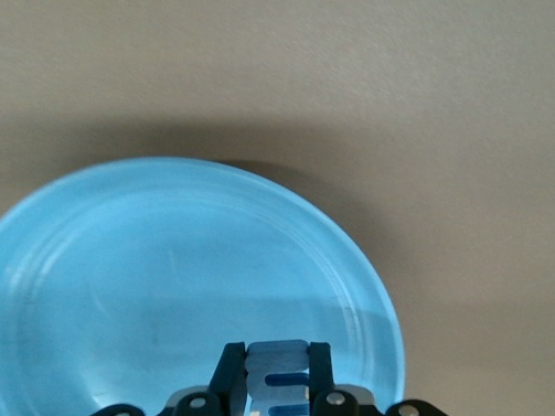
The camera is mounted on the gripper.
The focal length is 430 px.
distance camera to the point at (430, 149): 0.183 m
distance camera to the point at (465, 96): 0.177 m
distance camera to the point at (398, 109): 0.180 m
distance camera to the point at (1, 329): 0.200 m
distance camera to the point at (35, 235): 0.187 m
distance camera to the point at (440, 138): 0.181 m
